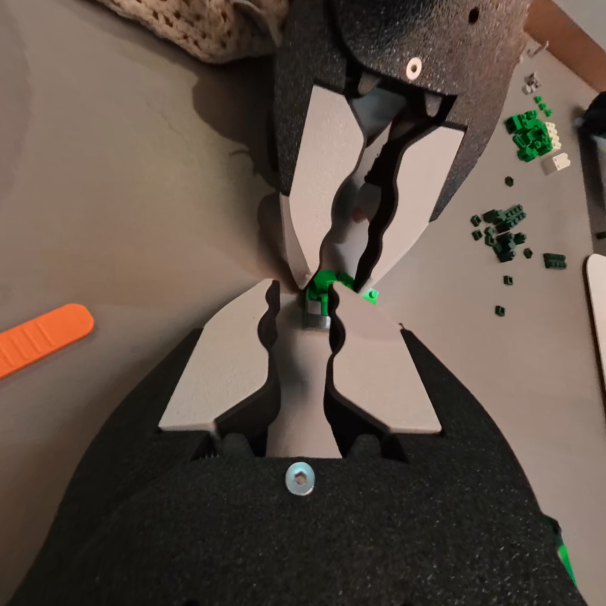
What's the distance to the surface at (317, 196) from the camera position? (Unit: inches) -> 4.6 inches
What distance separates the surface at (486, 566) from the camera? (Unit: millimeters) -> 40 millimeters
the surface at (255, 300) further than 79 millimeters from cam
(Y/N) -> Y
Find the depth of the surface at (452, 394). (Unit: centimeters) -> 7.1 centimeters
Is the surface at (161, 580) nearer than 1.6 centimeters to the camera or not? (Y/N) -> N
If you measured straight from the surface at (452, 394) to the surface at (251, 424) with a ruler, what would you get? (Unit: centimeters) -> 5.6 centimeters
